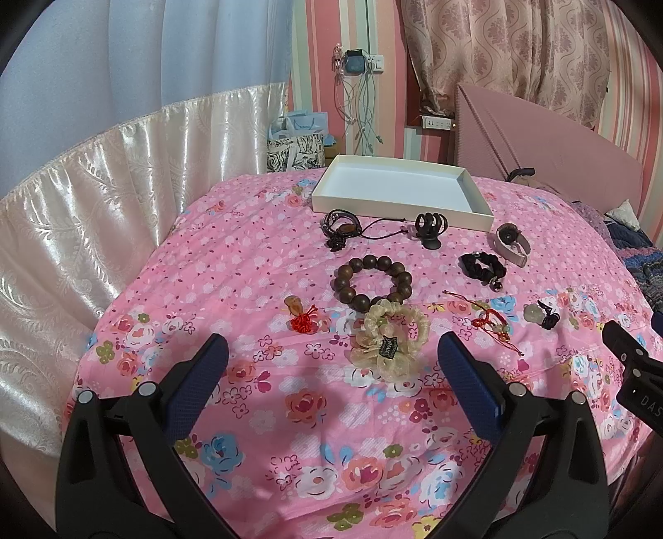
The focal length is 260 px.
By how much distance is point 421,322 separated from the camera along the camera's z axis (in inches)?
9.02

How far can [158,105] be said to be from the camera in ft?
0.991

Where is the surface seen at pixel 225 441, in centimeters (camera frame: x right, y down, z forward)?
(-9.3, 15.7, 17.3)

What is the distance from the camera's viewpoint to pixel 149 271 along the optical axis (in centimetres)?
33.9

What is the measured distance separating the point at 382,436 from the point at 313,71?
128.0 centimetres

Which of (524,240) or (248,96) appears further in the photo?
(248,96)

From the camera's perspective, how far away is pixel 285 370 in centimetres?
23.1

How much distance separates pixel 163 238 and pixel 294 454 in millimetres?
449

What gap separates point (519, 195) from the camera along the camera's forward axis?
49.5 cm

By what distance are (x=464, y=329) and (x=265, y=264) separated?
10.51 inches

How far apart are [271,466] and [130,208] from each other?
0.400 meters

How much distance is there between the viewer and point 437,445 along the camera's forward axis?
0.529ft

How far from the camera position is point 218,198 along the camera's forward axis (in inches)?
20.58

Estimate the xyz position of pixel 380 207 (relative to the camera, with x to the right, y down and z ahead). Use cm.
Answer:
(8.3, -9.6, 42.0)

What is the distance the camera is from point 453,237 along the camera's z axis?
38.6 centimetres

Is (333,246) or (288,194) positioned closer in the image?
(333,246)

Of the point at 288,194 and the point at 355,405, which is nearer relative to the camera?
the point at 355,405

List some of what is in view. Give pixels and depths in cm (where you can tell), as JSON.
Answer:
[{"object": "red string bracelet", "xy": [491, 319]}, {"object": "pink headboard", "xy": [539, 137]}, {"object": "wooden bead bracelet", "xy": [372, 280]}, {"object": "dark cord necklace", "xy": [342, 228]}, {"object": "watch", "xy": [511, 245]}, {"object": "cream scrunchie", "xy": [390, 338], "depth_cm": 23.9}]
